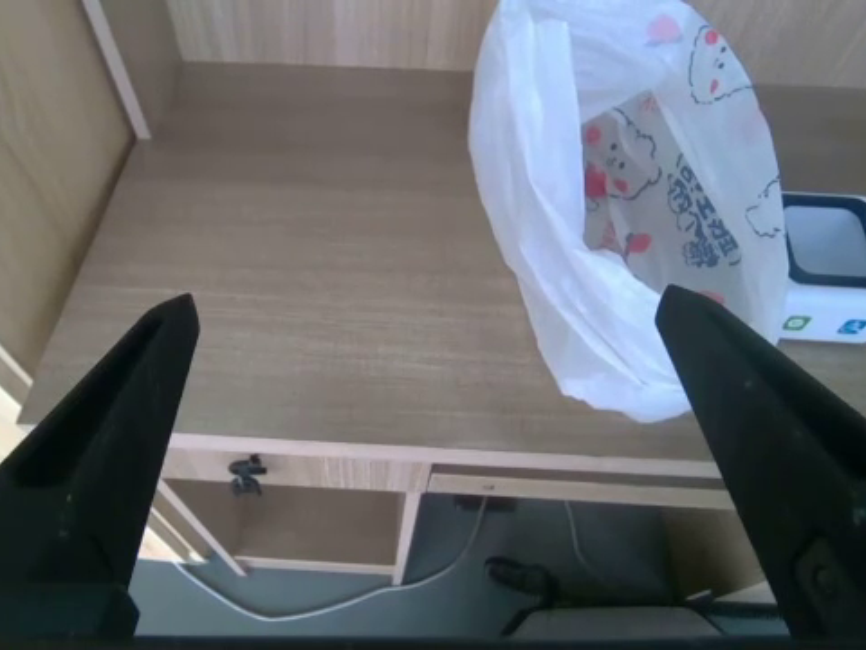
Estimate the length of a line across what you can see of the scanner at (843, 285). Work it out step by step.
Actual span ~ 11.5 cm
Opposite edges: (842, 341), (846, 195)
Apparent span = sqrt((846 - 842)**2 + (341 - 195)**2) = 146 px
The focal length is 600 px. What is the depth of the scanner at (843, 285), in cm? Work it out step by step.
Distance = focal length * actual span / apparent span = 600 * 11.5 / 146 = 47.3 cm
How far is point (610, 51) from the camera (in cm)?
49.4
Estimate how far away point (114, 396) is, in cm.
9.8
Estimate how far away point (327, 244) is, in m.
0.52
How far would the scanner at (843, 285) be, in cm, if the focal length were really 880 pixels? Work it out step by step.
Distance = focal length * actual span / apparent span = 880 * 11.5 / 146 = 69.3 cm
